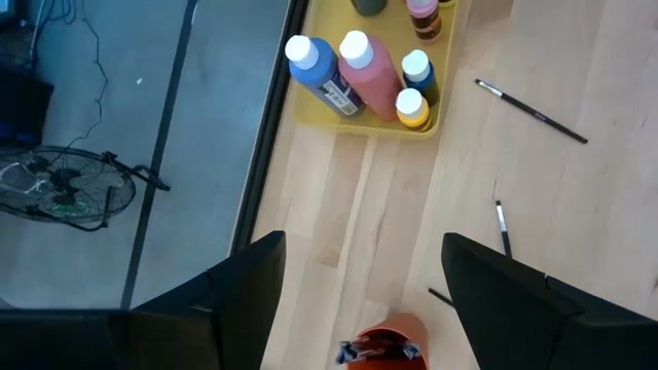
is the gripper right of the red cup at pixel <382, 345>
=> no
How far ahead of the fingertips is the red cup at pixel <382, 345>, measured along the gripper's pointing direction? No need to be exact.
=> about 17cm
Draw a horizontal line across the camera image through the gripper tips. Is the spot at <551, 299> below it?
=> yes
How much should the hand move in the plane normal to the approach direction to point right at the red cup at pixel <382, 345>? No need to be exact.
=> 4cm to the right / 21cm down
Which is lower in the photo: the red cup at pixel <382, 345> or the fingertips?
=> the red cup at pixel <382, 345>
